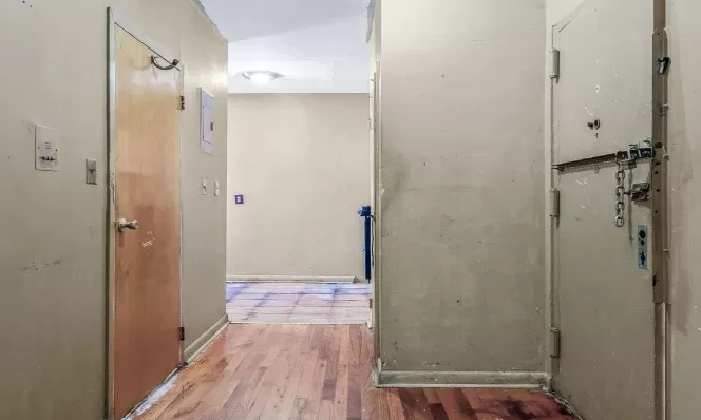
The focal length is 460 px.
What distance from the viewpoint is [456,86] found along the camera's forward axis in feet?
8.06

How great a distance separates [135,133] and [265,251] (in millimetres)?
3841

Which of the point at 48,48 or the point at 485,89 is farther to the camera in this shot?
the point at 485,89

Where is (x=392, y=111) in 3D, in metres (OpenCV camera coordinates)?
(0.22, -0.52, 2.45)

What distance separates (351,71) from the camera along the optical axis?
16.0ft

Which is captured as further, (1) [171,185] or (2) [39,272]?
(1) [171,185]

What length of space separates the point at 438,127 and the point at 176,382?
2.00 m

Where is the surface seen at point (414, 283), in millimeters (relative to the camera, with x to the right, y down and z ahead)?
(338, 388, 2470)

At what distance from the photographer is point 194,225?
120 inches

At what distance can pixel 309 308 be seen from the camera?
4.39 metres

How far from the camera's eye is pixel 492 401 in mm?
2312

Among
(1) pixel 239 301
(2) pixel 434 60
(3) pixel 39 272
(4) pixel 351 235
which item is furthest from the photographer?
(4) pixel 351 235

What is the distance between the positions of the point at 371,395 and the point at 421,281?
636mm

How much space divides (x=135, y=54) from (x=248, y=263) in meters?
4.00

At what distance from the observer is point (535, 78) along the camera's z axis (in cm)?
244

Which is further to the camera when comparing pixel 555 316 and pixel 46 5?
pixel 555 316

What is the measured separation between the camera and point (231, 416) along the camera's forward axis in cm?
214

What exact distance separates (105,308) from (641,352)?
2.10m

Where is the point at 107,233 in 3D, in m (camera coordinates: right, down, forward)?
(-1.06, 0.10, 1.99)

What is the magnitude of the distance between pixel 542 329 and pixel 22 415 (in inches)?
89.8

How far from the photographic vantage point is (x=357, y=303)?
4.61 metres

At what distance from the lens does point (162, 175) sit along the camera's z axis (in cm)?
252

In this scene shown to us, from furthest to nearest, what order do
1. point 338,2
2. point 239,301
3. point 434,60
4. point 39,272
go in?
point 239,301, point 338,2, point 434,60, point 39,272
